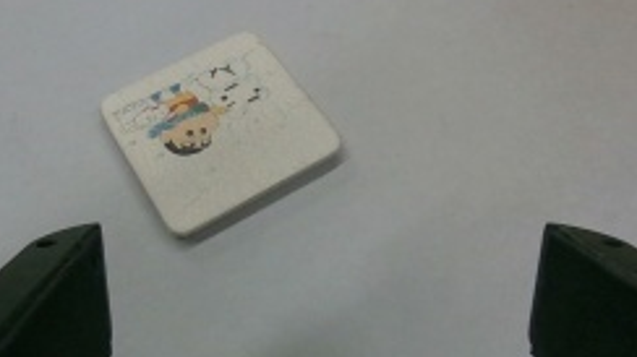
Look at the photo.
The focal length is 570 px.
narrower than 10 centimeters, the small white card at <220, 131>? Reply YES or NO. YES
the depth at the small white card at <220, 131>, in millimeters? Roughly 182 millimeters
